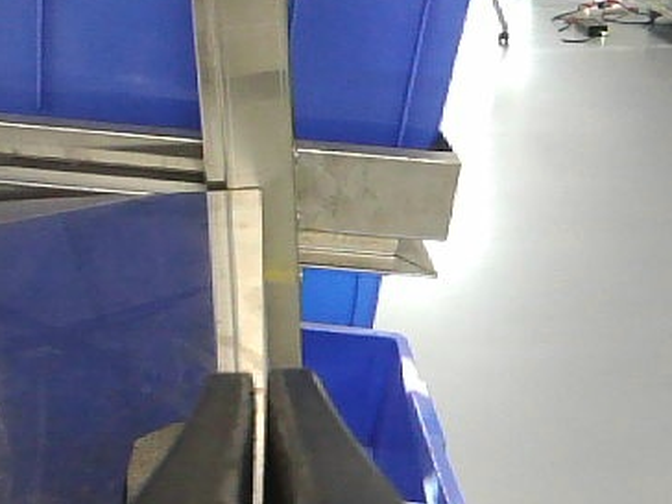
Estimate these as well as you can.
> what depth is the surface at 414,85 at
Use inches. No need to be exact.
28 in.
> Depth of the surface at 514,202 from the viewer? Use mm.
Roughly 2634 mm from the viewpoint.
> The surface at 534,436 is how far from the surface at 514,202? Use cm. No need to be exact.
roughly 106 cm
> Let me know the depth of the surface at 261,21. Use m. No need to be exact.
Maybe 0.58 m.
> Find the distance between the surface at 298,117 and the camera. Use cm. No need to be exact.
I'd say 72 cm.
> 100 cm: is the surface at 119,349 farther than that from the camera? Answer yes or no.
No
